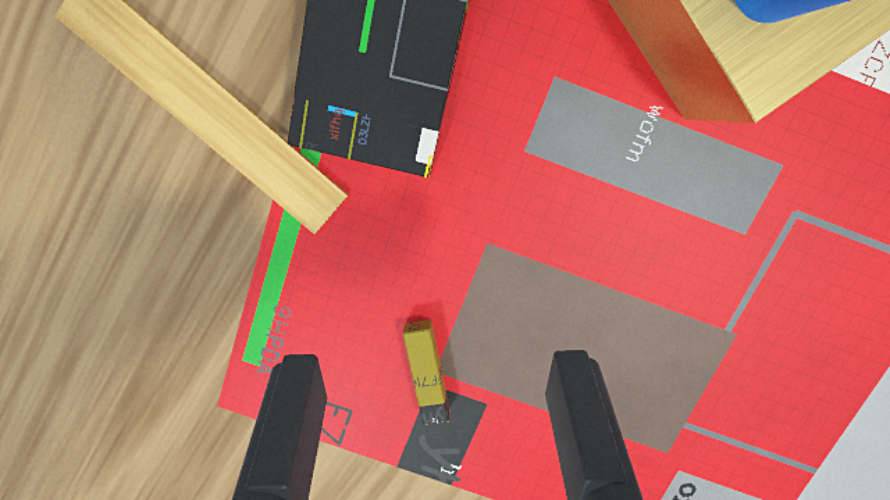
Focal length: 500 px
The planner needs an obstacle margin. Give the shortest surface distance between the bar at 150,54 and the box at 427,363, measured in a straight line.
7 centimetres
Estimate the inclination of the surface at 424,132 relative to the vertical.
90°
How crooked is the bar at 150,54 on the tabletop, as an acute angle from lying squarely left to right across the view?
42°
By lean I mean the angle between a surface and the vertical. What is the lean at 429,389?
90°
